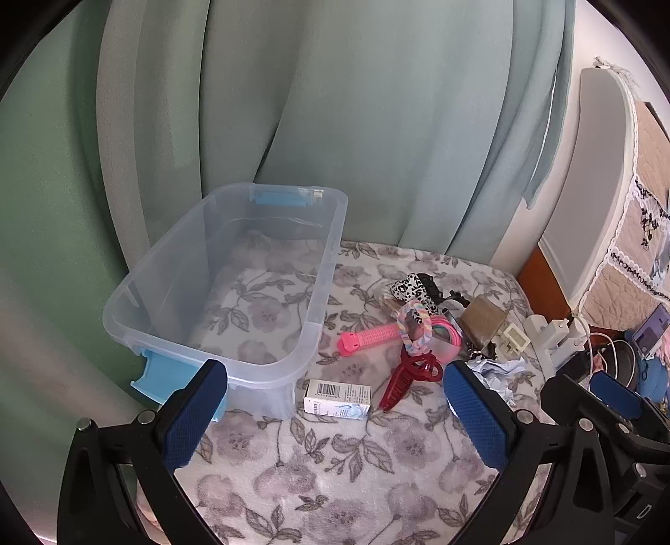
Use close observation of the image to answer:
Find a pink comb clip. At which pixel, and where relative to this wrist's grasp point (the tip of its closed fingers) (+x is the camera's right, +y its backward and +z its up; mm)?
[369, 335], offset (49, -214, -31)

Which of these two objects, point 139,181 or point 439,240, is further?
point 439,240

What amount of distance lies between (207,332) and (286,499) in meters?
0.257

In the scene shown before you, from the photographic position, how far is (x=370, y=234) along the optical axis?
1.660ft

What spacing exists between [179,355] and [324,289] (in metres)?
0.125

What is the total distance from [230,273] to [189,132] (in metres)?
0.255

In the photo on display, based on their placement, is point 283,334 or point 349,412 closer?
point 349,412

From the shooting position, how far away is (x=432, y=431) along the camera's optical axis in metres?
0.265

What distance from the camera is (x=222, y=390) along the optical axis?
9.4 cm

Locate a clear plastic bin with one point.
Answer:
(322,268)

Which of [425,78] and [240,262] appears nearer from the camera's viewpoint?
[425,78]

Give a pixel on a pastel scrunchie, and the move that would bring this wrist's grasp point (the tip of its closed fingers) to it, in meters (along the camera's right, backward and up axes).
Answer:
(413, 327), offset (0.103, -0.187, -0.017)

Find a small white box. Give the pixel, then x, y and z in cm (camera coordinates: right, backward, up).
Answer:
(337, 398), at (0.5, -25.5, -11.7)

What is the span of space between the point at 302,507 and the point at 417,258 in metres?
0.475

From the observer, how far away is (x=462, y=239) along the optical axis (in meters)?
0.478

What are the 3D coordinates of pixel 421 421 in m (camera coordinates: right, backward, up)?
(0.110, -0.276, -0.166)

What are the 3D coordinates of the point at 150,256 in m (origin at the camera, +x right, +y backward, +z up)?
(-0.200, -0.229, 0.034)

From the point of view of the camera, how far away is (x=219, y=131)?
0.305 metres

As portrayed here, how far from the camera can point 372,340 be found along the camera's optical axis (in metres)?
0.343

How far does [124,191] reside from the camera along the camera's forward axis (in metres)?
0.193

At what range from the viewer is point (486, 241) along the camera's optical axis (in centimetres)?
47.8
